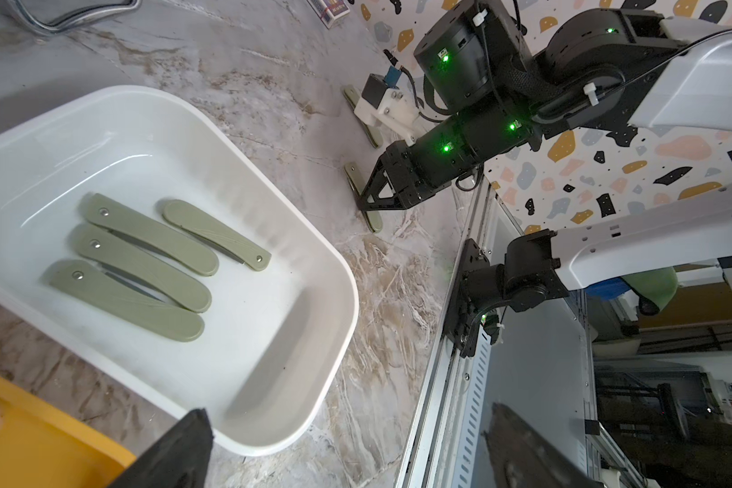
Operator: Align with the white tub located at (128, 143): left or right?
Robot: left
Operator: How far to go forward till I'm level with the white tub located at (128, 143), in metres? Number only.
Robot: 0.181
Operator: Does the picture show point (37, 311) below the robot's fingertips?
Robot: no
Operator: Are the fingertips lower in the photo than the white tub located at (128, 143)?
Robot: yes
